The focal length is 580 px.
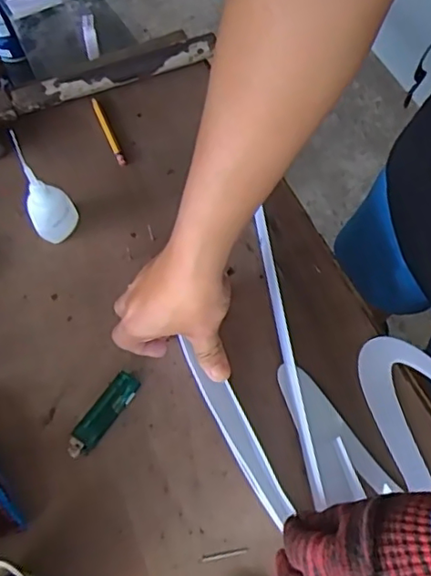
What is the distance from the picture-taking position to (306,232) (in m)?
0.609

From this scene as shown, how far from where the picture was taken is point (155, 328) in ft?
1.543

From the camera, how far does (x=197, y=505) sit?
0.515 m

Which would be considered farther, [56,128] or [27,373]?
[56,128]

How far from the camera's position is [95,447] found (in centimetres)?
53.4

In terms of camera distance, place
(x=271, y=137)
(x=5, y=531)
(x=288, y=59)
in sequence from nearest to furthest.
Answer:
(x=288, y=59), (x=271, y=137), (x=5, y=531)

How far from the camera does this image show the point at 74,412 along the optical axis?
1.805ft

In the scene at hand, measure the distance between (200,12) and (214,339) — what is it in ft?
5.267

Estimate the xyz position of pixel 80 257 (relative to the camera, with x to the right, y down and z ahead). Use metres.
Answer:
(-0.135, -0.032, 0.611)

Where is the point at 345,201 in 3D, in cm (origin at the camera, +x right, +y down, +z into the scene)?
(34.1, -22.5, 147.5)

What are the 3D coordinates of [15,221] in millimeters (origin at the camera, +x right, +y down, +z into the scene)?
(-205, -71, 628)

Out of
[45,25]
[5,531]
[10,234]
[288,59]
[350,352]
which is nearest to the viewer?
[288,59]

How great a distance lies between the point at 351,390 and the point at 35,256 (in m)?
0.342

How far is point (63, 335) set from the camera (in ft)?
1.902

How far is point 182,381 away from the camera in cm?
55.7

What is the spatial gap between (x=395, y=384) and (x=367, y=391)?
0.094 ft

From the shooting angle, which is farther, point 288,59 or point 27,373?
point 27,373

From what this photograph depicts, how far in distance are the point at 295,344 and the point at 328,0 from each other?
32.8 centimetres

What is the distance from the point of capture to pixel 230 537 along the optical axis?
502 millimetres

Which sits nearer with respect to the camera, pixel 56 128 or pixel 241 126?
pixel 241 126

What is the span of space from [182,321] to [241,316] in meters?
0.137

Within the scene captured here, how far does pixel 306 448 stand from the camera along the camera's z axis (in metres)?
0.515

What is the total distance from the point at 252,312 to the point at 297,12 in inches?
12.93
